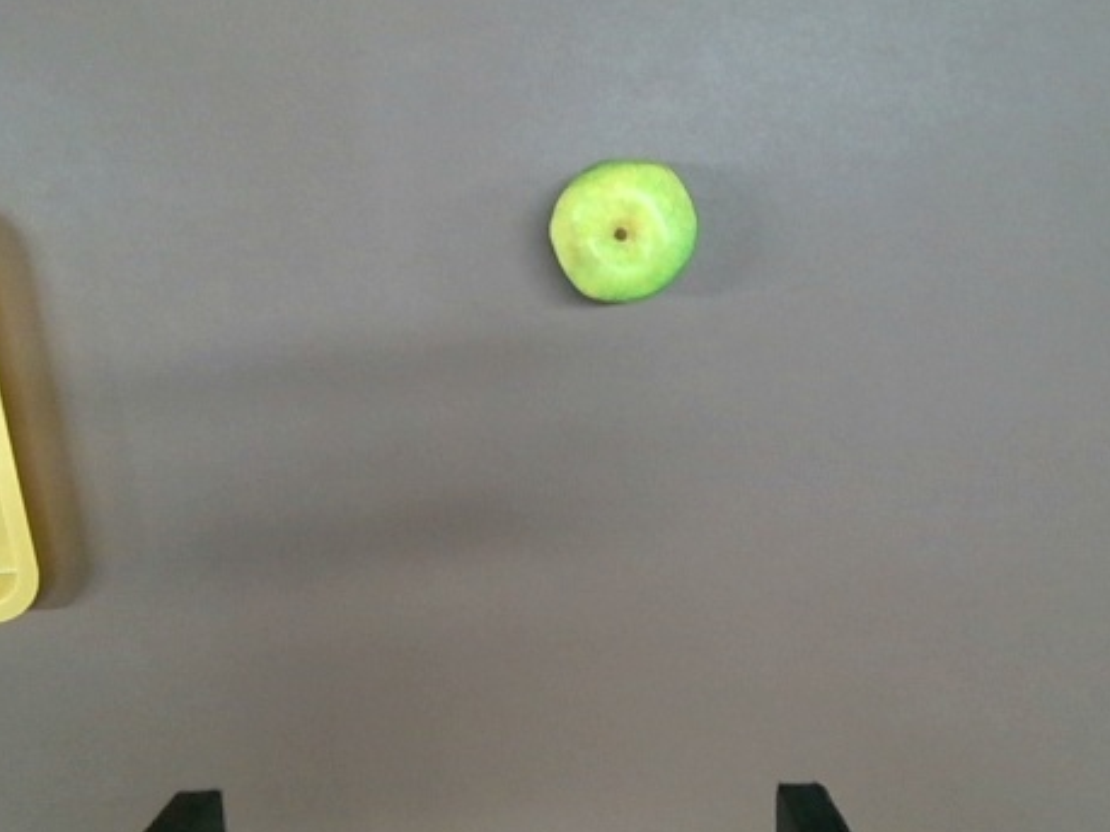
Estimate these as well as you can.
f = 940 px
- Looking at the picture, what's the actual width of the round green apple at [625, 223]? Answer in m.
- Approximately 0.077 meters.
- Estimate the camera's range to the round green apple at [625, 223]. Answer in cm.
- It's 48.7 centimeters away.
